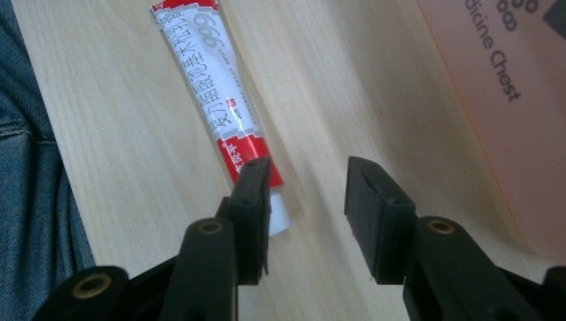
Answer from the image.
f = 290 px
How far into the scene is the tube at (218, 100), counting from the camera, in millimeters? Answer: 123 mm
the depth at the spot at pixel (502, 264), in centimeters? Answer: 13.6 cm
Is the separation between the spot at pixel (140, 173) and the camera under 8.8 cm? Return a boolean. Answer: False
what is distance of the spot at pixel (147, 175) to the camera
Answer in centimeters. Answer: 14.5 cm
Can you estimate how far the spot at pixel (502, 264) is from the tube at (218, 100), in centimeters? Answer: 15.2 cm
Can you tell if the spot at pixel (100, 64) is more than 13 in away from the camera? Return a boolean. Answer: False
